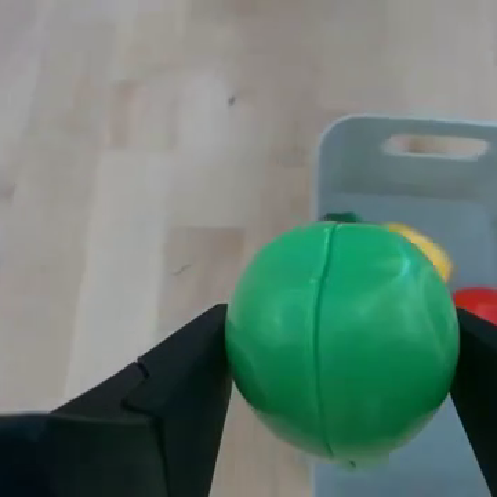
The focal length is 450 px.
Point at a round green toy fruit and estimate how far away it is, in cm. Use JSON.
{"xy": [343, 318], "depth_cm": 7.6}
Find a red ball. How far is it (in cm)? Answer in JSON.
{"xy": [489, 303], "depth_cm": 23.8}
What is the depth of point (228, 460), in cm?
23.9
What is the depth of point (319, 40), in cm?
31.6
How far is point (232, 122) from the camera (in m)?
0.293
